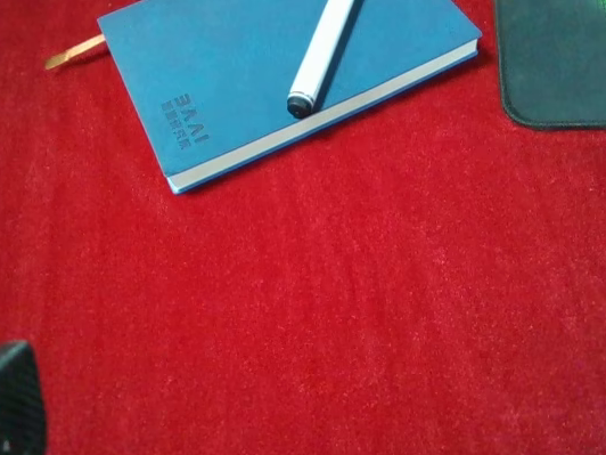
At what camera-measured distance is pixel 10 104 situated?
0.491 m

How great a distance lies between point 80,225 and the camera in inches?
17.23

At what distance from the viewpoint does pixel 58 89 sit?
0.492 m

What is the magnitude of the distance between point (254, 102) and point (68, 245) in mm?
146

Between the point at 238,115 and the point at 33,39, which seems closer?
the point at 238,115

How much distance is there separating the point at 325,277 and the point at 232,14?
0.197m

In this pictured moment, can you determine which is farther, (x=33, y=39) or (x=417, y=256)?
(x=33, y=39)

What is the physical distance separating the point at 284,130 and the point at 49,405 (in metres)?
0.205

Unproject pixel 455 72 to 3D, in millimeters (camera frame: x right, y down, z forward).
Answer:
(102, -104, 463)

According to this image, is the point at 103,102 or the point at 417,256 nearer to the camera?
the point at 417,256

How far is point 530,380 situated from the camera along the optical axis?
0.354m

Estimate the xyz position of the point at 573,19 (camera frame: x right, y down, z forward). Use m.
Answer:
(0.179, -0.138, 0.462)

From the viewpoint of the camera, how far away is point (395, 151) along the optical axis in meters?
0.440

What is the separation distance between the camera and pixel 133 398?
37.5 cm

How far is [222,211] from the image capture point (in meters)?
0.431

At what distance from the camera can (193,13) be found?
1.553 ft

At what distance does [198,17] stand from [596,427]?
34.5 cm

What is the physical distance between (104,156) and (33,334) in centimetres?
12.5

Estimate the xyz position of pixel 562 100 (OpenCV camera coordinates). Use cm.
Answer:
(16.3, -8.0, 44.0)

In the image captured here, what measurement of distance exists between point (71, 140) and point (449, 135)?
25.3cm

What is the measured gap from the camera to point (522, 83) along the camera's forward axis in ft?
1.471
